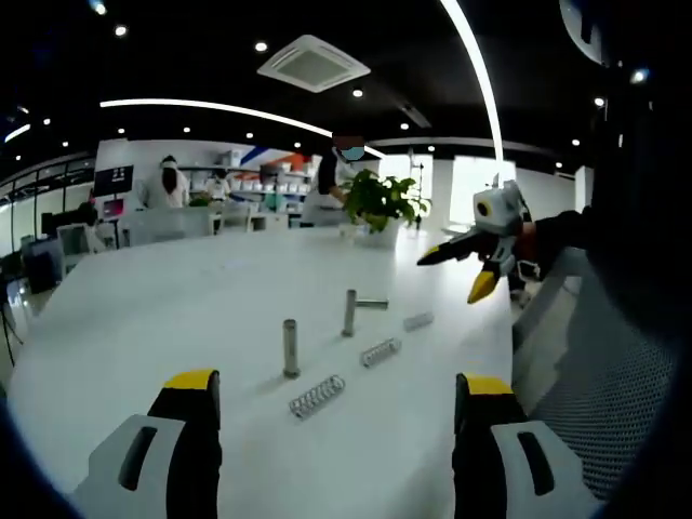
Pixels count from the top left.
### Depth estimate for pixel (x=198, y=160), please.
Around 343.9 cm.

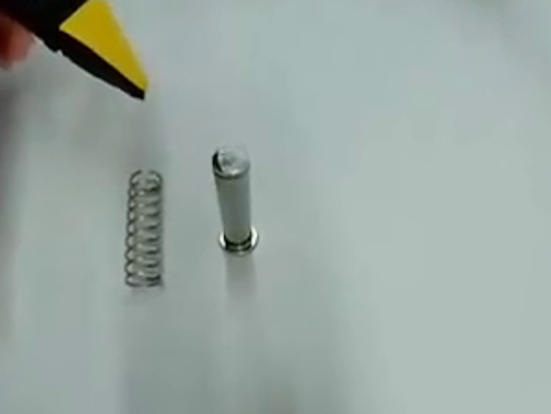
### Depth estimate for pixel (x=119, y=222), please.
Around 17.5 cm.

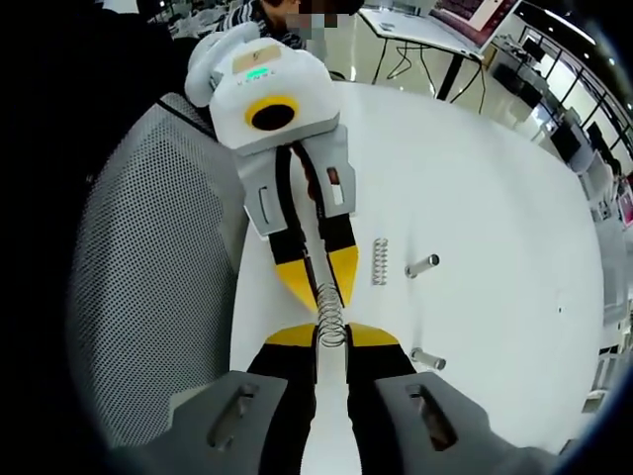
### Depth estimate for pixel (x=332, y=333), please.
Around 11.7 cm.

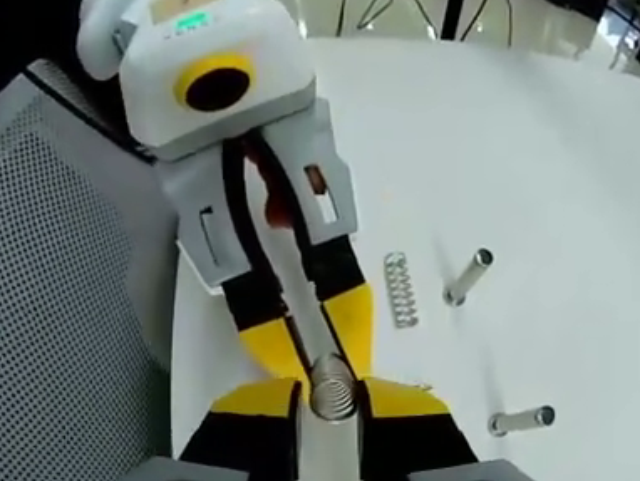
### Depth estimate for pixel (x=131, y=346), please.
Around 21.6 cm.

